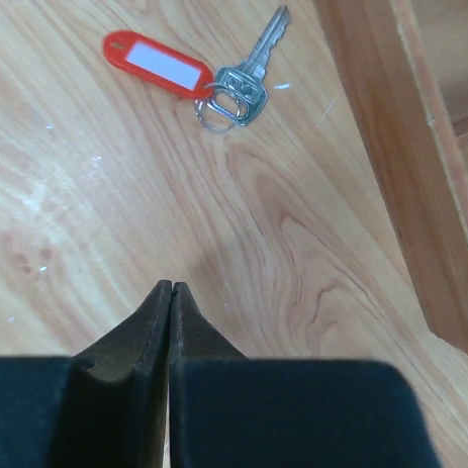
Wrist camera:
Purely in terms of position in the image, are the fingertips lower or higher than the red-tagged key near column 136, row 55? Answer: lower
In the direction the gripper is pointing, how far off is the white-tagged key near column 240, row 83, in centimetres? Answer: 8.1
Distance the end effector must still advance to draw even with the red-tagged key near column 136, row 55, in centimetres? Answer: 8.3
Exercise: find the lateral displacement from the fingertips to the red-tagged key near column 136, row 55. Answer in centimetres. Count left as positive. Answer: 1.5
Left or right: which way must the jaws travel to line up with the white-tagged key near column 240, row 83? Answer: right
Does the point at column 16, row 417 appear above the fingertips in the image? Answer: no
